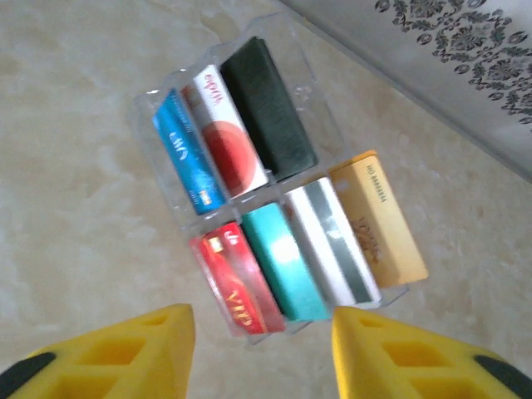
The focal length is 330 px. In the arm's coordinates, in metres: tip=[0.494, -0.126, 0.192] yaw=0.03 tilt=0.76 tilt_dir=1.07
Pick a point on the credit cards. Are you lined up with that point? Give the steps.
Credit cards: pixel (274, 216)
Where the gripper would land if it went straight down: (164, 283)
Gap right in the picture ≈ 0.056 m
Gap up in the picture ≈ 0.046 m
Picture right, in the arm's axes = (cos(yaw), sin(yaw)) = (cos(0.03), sin(0.03)) = (1.000, 0.030)
Picture up, in the arm's axes = (-sin(yaw), cos(yaw)) = (-0.030, 1.000)
Move = gap right · picture right + gap up · picture up = 0.056 · (1.000, 0.030) + 0.046 · (-0.030, 1.000) = (0.055, 0.048) m
New position = tip + move = (0.494, -0.126) + (0.055, 0.048) = (0.549, -0.078) m
Length of the move = √(0.055² + 0.048²) = 0.073 m
Lined up (within 0.02 m)? 0.073 ≥ 0.02, so no
